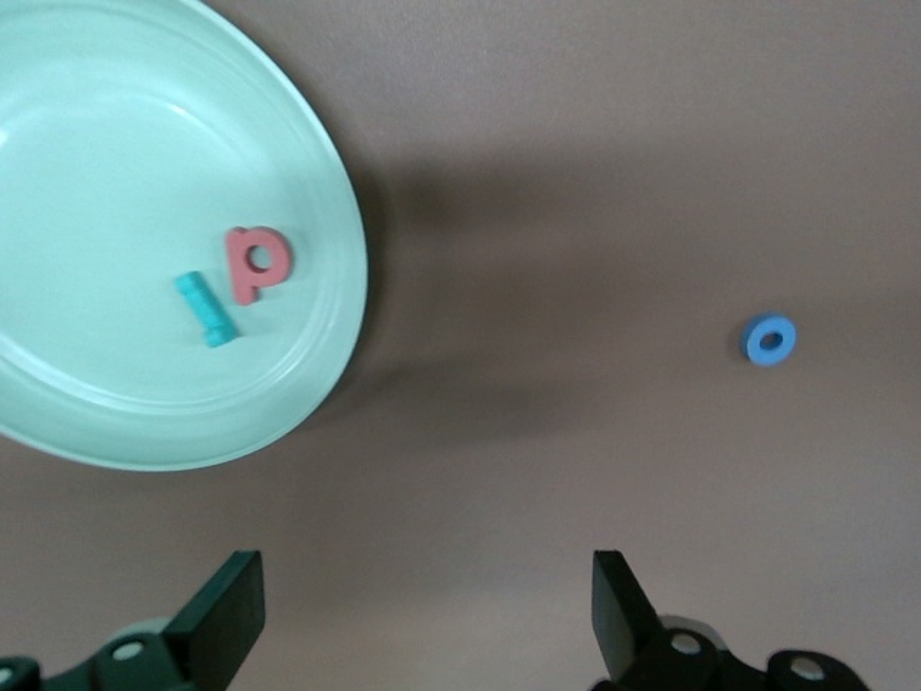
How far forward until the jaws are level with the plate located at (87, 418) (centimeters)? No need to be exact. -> The plate located at (87, 418) is 9 centimeters ahead.
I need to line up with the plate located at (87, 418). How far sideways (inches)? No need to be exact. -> 6 inches to the left, approximately.
